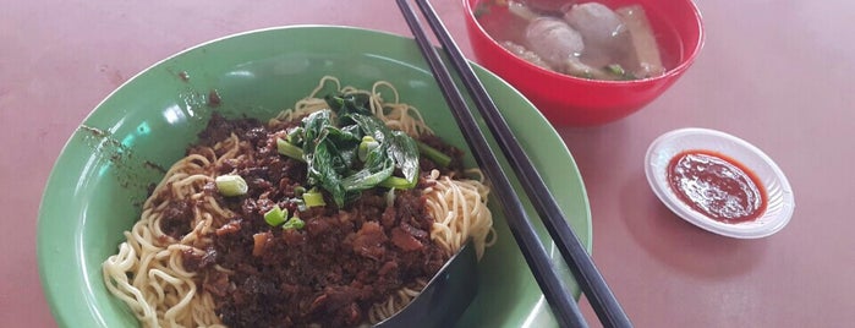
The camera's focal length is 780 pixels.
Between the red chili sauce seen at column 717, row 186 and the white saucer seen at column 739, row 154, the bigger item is the white saucer.
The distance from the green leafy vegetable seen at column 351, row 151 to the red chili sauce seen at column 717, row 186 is 160 millimetres.
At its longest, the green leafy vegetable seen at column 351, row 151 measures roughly 68 millimetres.
